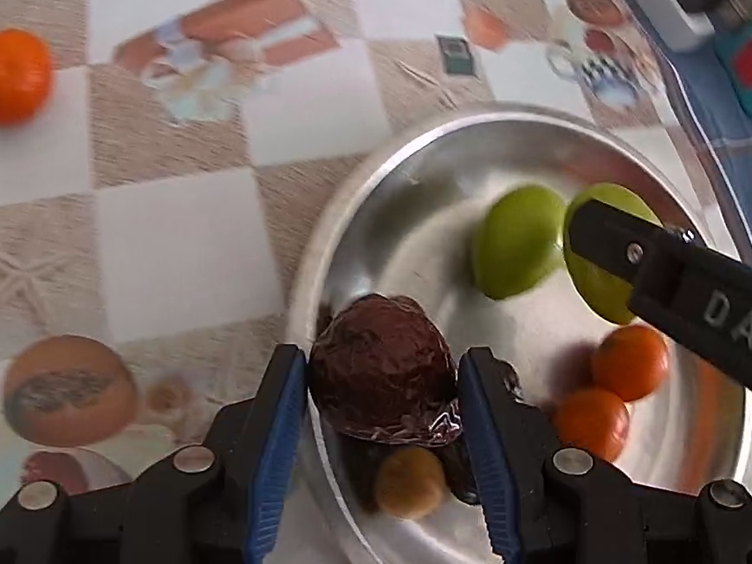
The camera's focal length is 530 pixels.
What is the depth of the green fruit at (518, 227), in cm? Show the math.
True span: about 4.3 cm
Opposite edges: (518, 187), (518, 294)
Span in pixels = 294 - 187 = 107 px
Depth = focal length * true span / span in pixels = 530 * 4.3 / 107 = 21.3 cm
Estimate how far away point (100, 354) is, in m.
0.164
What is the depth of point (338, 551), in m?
0.162
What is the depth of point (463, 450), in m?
0.162
